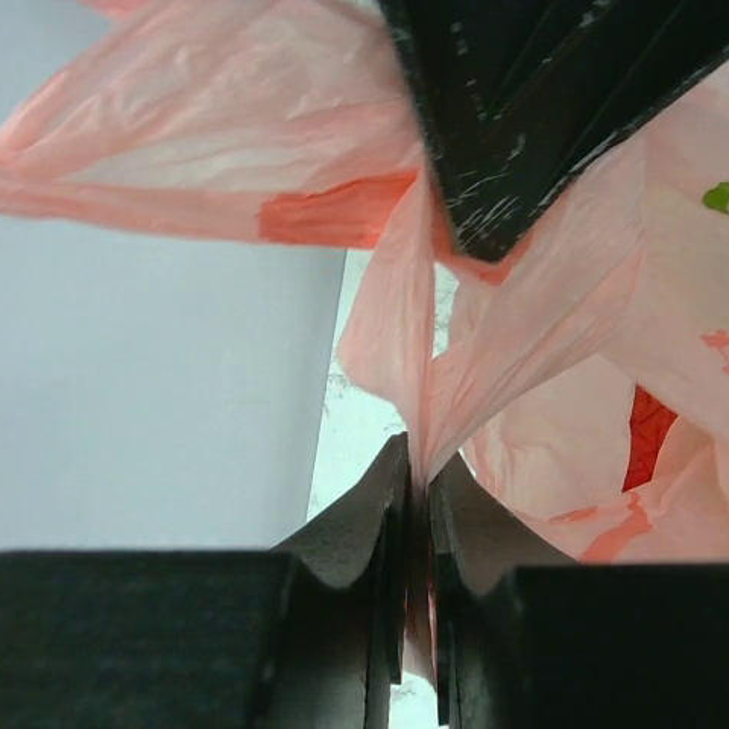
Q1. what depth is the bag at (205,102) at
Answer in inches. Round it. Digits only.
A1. 4

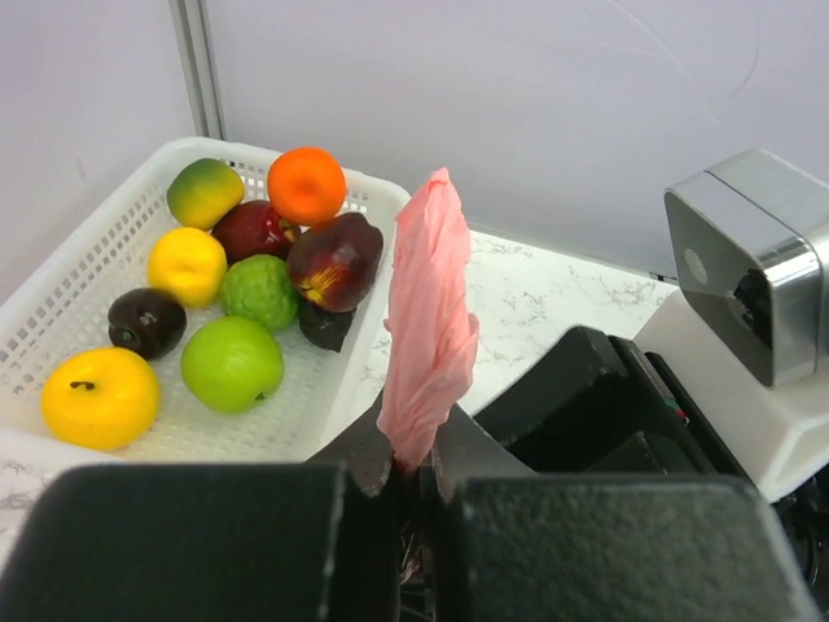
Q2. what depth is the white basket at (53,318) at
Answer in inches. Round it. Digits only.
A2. 16

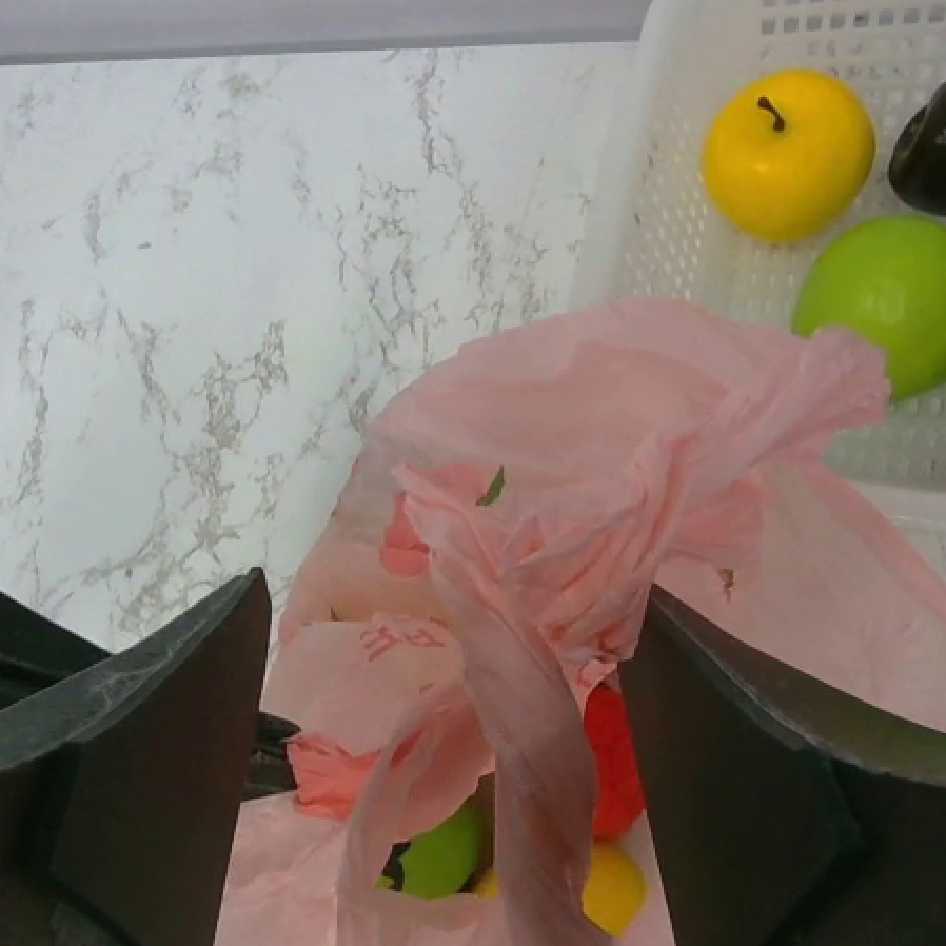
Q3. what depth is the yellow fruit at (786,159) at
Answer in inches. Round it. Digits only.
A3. 15

